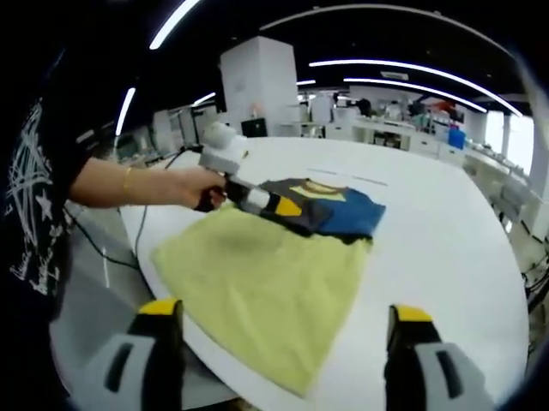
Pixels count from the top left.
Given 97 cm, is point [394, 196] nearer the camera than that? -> yes
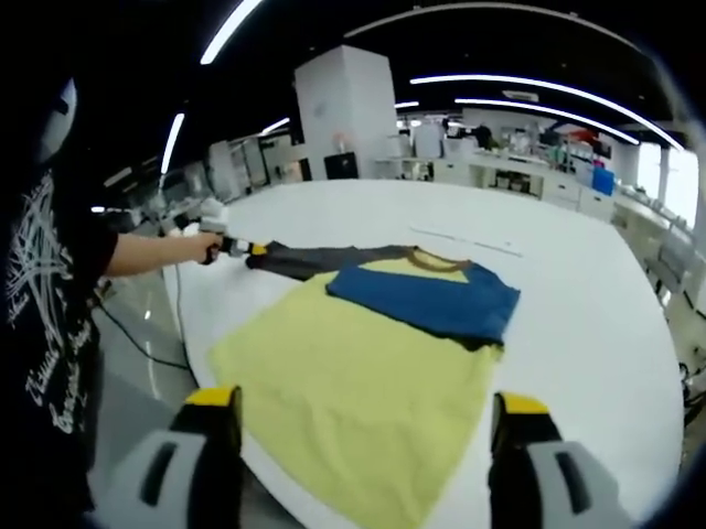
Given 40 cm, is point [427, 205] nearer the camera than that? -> no
